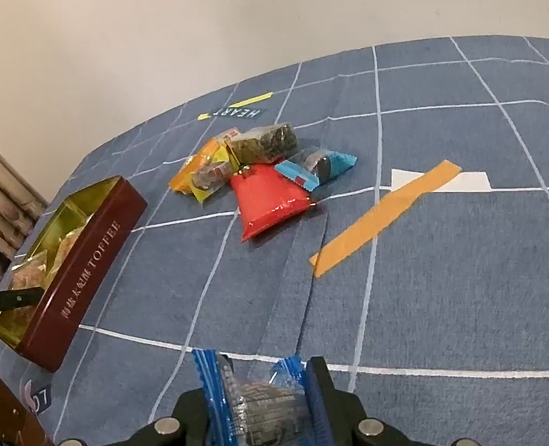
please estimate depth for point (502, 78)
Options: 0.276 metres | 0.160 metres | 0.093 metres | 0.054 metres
0.276 metres

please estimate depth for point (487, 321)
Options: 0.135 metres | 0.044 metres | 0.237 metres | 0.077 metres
0.135 metres

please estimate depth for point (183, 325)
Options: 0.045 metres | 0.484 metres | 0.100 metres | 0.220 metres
0.220 metres

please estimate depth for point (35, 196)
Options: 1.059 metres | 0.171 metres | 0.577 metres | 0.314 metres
1.059 metres

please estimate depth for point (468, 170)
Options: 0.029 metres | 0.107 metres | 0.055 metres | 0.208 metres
0.208 metres

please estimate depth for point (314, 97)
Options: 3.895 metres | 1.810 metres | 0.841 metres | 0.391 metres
0.391 metres

